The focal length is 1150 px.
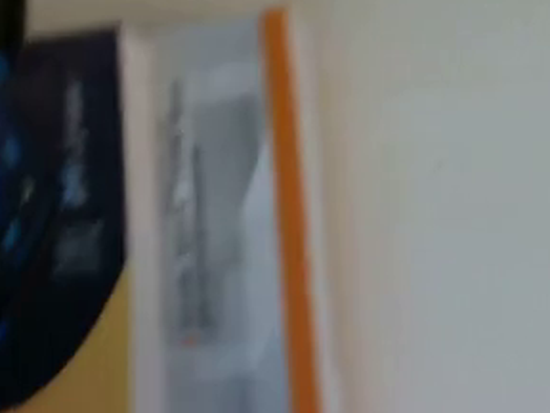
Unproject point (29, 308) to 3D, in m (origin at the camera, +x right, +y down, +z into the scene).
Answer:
(-0.067, 0.028, 0.325)

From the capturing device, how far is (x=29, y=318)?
32.4cm

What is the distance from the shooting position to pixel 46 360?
12.56 inches

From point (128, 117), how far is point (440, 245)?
0.312 feet

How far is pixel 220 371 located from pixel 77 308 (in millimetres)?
46

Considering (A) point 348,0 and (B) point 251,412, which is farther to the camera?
(A) point 348,0

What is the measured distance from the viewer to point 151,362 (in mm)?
309

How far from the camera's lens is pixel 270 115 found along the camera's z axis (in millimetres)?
317

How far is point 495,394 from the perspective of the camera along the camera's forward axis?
302 millimetres

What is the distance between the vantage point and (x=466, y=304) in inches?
12.23

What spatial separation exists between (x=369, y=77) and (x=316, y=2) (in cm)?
3.2

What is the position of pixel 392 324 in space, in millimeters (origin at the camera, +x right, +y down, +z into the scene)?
(32, 32, 317)

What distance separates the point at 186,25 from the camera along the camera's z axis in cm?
33.4

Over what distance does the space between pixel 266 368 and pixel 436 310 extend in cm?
5.0

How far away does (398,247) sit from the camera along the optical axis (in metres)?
0.32

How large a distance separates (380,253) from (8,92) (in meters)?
0.12

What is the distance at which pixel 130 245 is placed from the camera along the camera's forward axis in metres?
0.32

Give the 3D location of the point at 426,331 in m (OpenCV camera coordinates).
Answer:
(0.041, 0.034, 0.313)

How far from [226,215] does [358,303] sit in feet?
0.15

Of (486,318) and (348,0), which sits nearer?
(486,318)
